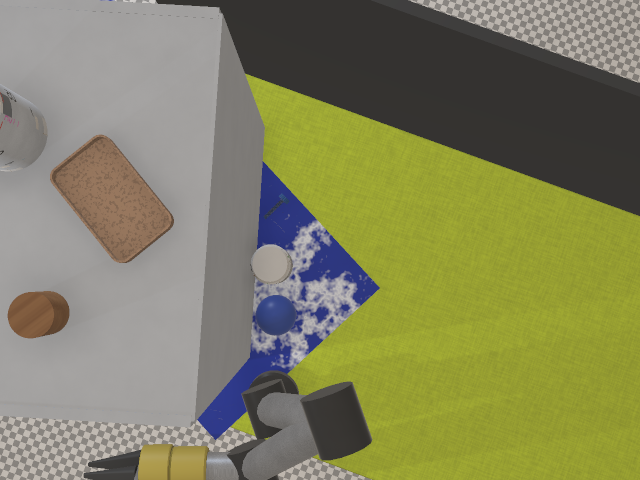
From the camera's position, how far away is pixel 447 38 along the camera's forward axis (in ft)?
3.810

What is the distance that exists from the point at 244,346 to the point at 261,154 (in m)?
0.319

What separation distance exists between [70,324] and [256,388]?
0.452 m

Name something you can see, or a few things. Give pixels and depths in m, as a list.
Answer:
- cylinder (38, 314): 0.637 m
- jar (271, 264): 1.099 m

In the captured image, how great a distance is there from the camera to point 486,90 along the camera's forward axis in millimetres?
1340

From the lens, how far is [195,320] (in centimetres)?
67.7

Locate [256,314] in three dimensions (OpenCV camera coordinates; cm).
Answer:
(-10.3, 12.1, 116.1)

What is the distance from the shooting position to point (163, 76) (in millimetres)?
688

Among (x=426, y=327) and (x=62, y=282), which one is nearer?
(x=62, y=282)

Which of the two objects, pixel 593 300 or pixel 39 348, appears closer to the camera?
pixel 39 348

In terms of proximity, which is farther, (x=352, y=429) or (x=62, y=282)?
(x=352, y=429)

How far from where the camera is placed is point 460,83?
135.4 centimetres

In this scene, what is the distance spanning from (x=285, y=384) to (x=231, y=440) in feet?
2.688

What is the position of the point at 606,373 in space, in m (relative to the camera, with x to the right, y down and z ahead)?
(0.481, 0.224, 1.203)

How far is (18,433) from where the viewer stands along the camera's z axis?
75.15 inches

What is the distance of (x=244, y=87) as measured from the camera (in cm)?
90.1

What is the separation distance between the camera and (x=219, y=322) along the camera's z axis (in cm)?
80.2

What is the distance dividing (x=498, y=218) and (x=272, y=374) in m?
0.461
